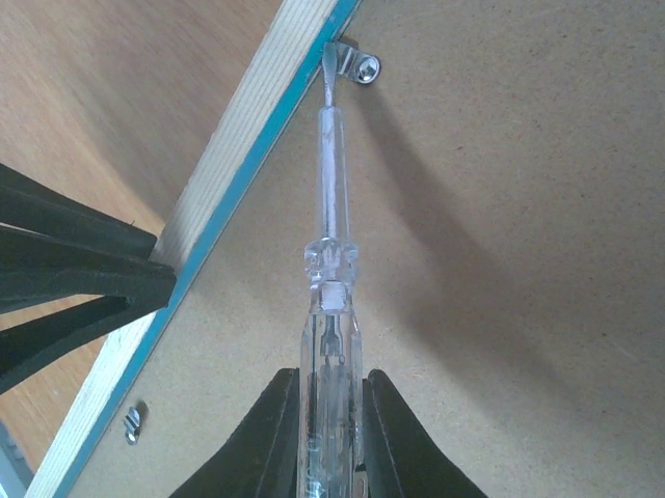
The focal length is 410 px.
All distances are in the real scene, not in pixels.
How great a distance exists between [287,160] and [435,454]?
0.308ft

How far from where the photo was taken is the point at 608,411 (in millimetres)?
97

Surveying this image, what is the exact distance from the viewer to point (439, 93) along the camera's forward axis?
0.344 feet

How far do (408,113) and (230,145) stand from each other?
56 mm

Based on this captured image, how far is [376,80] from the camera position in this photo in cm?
11.1

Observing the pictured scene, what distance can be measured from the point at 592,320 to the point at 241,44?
134 mm

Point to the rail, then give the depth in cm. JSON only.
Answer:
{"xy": [132, 419], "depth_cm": 17.4}

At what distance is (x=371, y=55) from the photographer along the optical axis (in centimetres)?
11.1

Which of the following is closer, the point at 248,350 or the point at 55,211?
the point at 55,211

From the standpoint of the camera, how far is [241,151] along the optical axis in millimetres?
126

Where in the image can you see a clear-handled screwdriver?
[330, 218]

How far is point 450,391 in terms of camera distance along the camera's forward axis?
112 mm

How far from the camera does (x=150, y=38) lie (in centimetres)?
15.8

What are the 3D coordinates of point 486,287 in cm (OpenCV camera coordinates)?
(4.0, 1.1, 10.5)

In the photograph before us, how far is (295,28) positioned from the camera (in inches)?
4.46

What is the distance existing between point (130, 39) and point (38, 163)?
0.281 ft

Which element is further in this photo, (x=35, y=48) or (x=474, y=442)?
(x=35, y=48)

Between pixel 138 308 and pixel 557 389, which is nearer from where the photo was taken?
pixel 557 389

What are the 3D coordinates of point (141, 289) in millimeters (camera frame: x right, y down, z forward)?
(-60, 14, 130)
